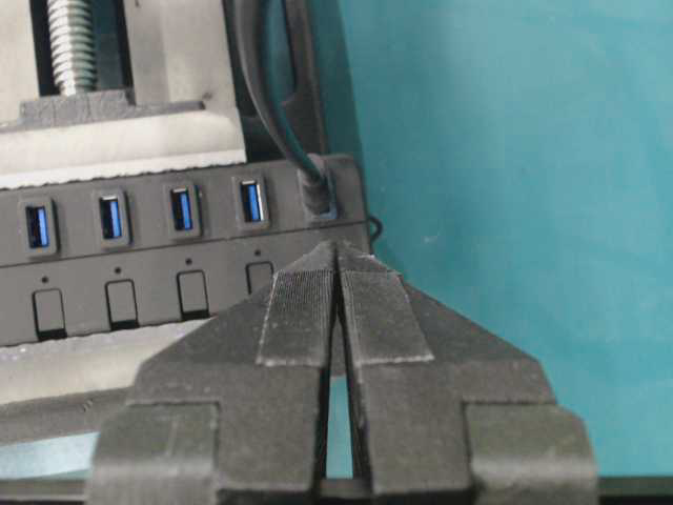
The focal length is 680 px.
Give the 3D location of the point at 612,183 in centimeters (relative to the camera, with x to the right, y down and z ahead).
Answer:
(11.3, -3.1, 27.6)

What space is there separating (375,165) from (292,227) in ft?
0.238

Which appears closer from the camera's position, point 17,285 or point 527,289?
point 17,285

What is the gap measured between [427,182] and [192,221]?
0.343 feet

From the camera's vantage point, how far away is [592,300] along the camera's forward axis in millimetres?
271

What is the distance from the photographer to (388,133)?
0.269 metres

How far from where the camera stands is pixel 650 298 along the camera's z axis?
0.896 feet

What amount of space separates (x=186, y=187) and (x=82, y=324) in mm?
50

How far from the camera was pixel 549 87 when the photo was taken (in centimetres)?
27.7

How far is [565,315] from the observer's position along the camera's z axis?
0.269m

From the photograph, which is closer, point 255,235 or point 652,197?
point 255,235

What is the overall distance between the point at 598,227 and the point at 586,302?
0.031 meters

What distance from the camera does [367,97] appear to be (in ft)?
0.886

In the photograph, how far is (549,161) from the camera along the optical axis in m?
0.274

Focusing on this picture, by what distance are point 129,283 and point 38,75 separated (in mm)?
86

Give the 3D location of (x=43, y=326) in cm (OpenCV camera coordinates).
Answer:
(-8.3, 1.9, 19.7)

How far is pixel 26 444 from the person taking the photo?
0.805ft

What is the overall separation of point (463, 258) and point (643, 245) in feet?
0.244

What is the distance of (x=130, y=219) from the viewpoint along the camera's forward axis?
0.664ft

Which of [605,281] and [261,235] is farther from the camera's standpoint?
[605,281]

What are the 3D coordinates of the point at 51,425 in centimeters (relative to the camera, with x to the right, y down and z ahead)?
(-8.3, 4.9, 20.2)
